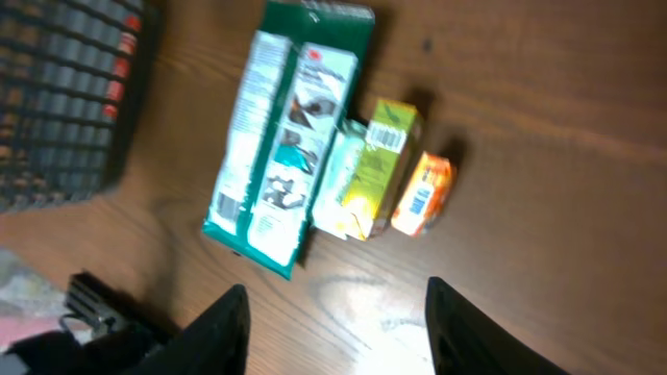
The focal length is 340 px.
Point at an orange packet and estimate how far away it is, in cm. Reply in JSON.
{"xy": [418, 211], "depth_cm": 29.9}
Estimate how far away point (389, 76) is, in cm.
36.9
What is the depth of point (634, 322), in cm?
27.3
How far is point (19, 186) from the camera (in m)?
0.444
